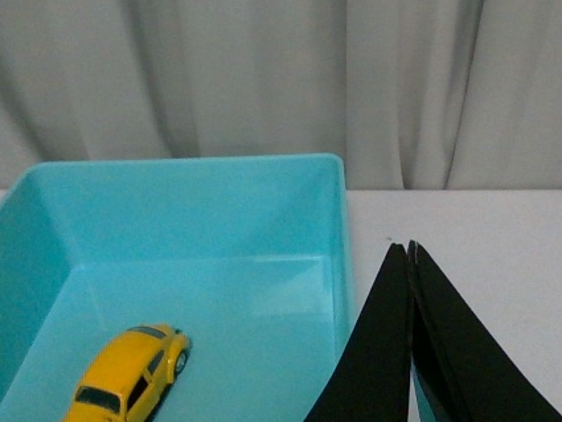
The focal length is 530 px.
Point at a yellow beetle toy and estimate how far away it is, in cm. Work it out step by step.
Pixel: (120, 384)
Edge pixels: (84, 372), (152, 413)
Apparent span = √((152 - 84)² + (413 - 372)²) = 79 px
Actual span ≈ 4.9 cm
Distance from the camera = focal length × actual span / apparent span = 530 × 4.9 / 79 = 32.9 cm
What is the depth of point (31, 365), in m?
0.37
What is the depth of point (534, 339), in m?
0.40
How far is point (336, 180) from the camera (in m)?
0.42
